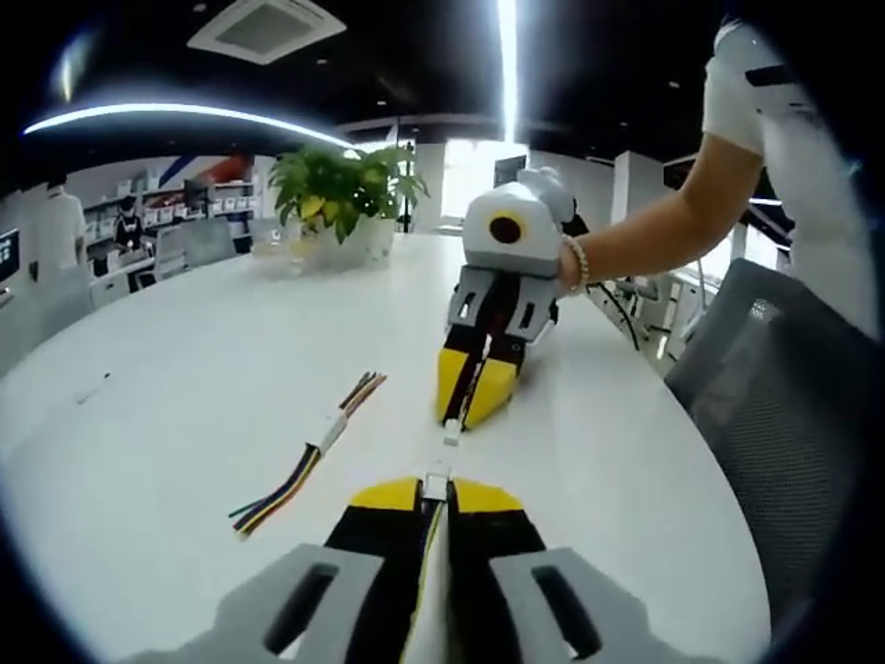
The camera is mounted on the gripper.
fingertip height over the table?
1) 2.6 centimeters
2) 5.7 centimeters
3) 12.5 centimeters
1)
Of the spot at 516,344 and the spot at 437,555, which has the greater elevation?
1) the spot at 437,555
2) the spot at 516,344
2)
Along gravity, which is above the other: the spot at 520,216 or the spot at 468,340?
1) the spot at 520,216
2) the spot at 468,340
1)
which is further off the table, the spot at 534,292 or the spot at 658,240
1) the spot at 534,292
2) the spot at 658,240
2)
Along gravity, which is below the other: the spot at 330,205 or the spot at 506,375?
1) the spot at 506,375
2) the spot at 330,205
1)
